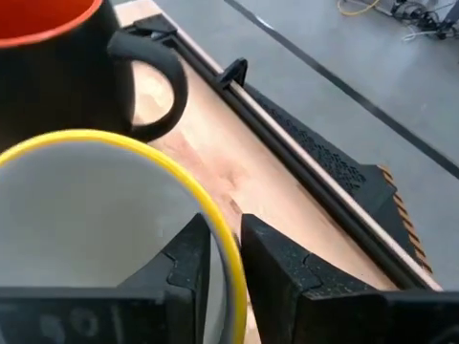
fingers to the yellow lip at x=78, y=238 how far approximately 5.8 centimeters
